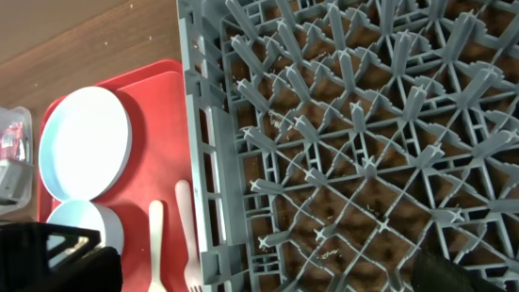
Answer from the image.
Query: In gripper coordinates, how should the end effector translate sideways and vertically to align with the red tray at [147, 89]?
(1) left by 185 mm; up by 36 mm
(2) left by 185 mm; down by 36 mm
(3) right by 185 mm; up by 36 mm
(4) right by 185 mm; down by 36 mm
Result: (2)
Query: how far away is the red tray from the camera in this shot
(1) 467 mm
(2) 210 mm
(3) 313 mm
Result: (1)
